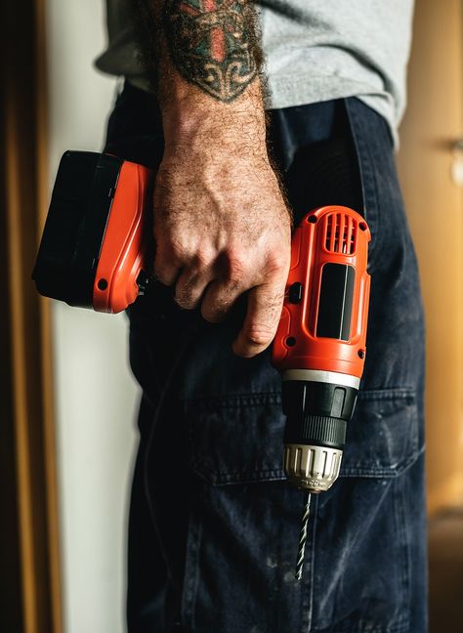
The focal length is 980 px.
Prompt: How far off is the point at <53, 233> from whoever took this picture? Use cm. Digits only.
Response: 68.5

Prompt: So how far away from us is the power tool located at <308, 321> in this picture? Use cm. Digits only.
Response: 68.5

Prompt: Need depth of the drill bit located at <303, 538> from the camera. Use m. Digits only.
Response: 0.687

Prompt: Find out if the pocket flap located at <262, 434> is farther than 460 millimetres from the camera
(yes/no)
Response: yes

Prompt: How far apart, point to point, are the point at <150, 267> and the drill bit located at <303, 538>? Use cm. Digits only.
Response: 21.9

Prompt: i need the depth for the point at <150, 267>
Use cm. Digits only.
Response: 69.5

